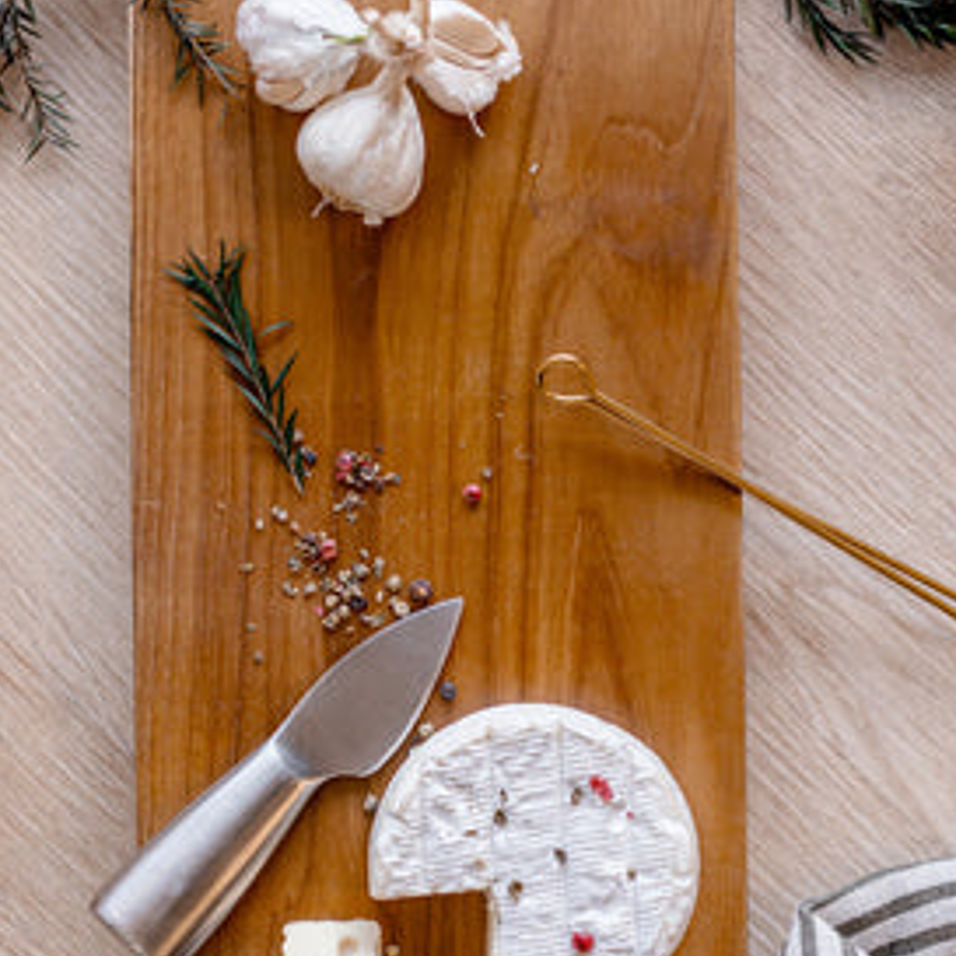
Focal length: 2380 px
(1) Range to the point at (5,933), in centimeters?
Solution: Approx. 76.4 centimeters
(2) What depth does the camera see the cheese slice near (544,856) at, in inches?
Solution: Approx. 28.5 inches
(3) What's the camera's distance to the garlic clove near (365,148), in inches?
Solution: Approx. 28.1 inches
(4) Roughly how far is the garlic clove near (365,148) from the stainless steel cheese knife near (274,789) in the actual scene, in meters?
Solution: Approx. 0.197 meters
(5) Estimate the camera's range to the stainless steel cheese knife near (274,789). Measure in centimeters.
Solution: Approx. 72.7 centimeters
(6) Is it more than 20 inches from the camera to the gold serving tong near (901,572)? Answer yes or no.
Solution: Yes
